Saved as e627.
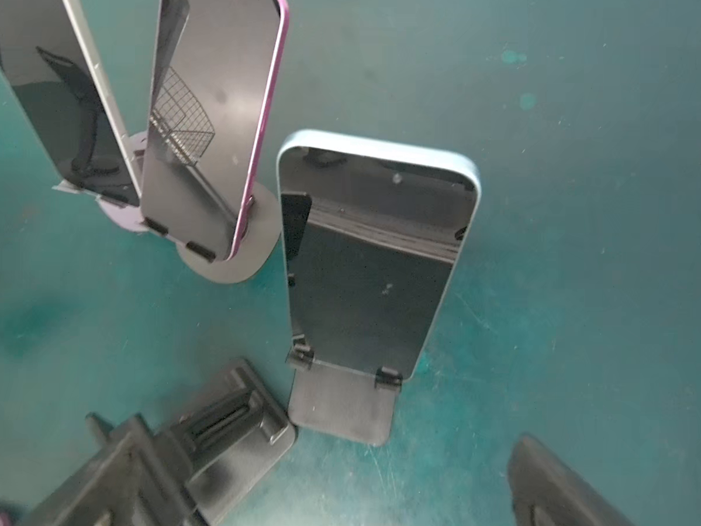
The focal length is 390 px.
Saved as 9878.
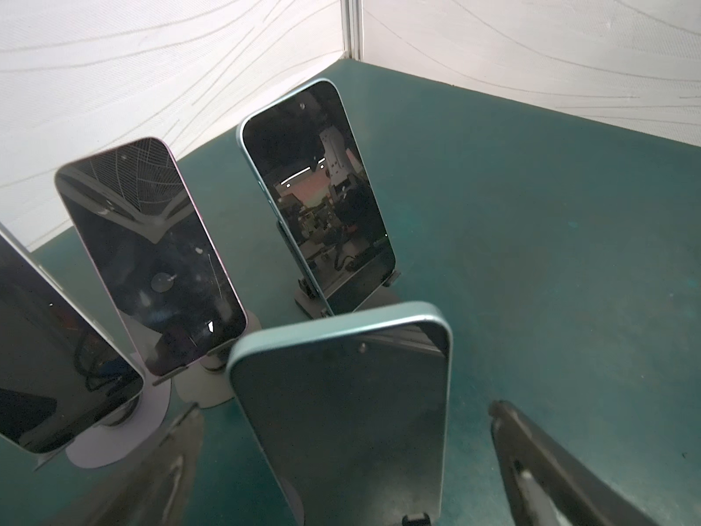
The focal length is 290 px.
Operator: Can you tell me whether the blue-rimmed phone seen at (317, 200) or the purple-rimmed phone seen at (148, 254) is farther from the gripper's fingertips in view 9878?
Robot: the purple-rimmed phone
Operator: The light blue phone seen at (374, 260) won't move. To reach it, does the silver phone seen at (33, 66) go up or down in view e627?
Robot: down
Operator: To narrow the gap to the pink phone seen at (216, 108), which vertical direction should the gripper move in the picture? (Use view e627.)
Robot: up
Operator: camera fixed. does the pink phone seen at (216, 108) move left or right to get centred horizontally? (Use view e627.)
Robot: right
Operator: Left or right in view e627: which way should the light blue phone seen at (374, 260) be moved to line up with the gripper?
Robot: left
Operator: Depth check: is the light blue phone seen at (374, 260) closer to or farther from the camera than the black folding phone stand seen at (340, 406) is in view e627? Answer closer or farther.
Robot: closer
